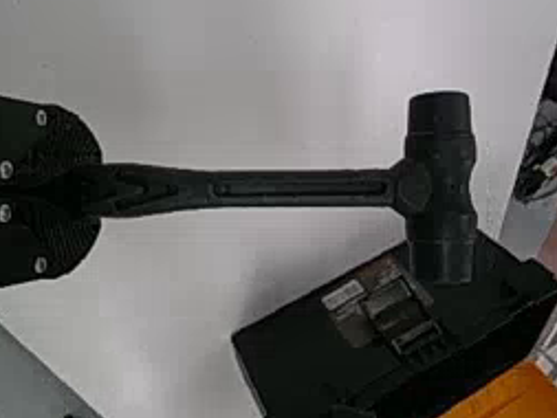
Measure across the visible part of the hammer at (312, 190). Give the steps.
True span ≈ 13.8 cm
Opposite edges: (87, 197), (468, 186)
Span in the image = √((468 - 87)² + (197 - 186)²) = 381 px
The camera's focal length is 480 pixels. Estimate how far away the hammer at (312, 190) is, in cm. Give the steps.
Depth = focal length · true span / span in the image = 480 · 13.8 / 381 = 17.4 cm
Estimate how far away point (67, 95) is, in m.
0.297
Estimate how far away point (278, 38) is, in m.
0.341
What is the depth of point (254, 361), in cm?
50.7
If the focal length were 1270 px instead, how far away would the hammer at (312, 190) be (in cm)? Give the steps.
Depth = focal length · true span / span in the image = 1270 · 13.8 / 381 = 46.0 cm
